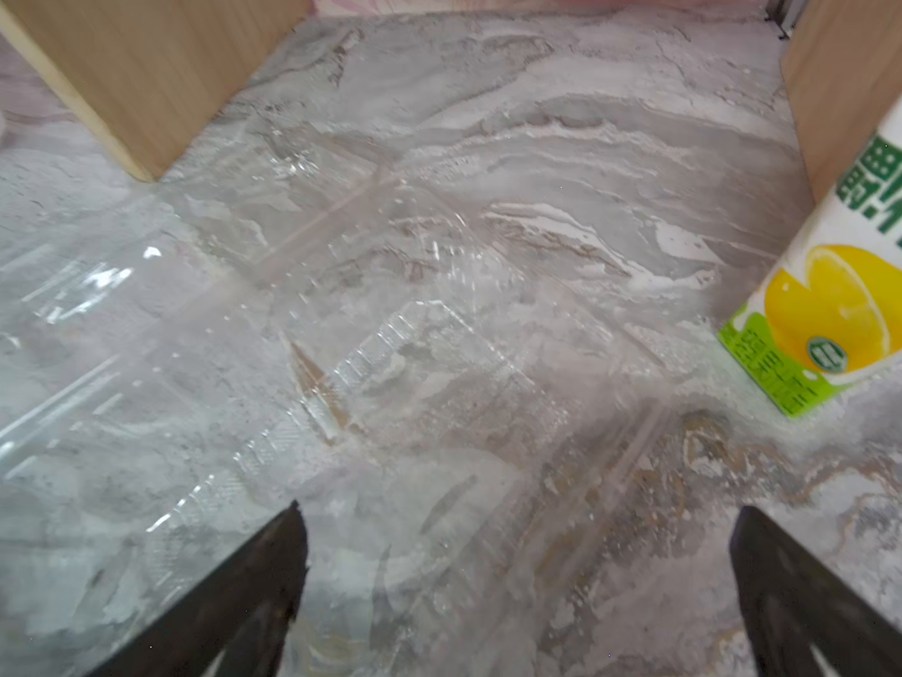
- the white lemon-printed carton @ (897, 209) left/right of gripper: right
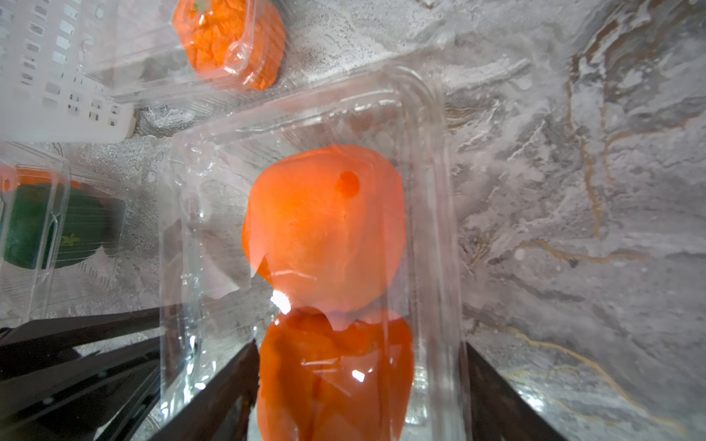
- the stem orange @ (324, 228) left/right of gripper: left
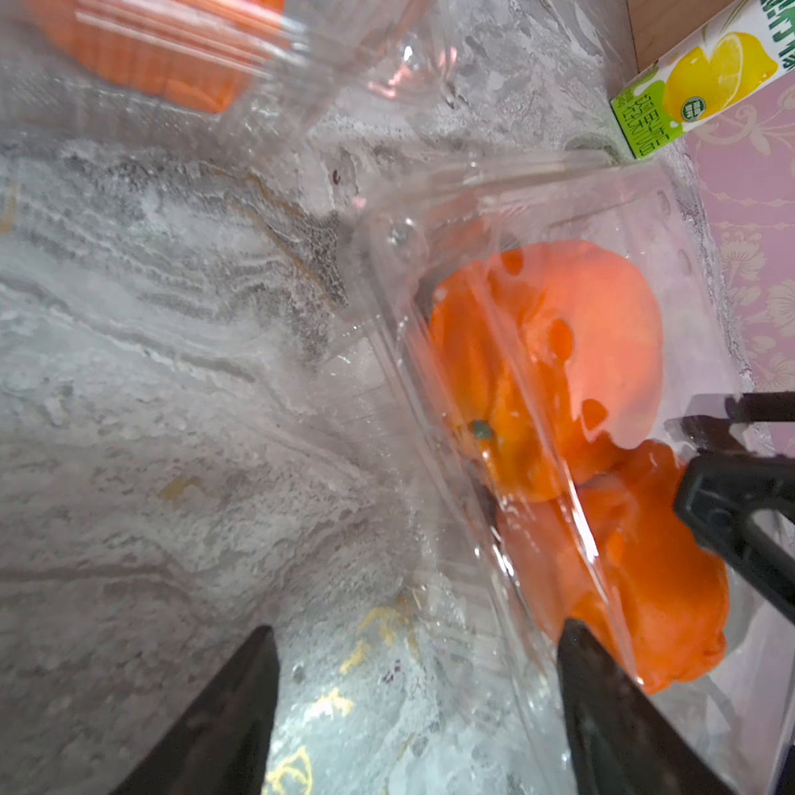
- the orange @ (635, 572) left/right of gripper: right
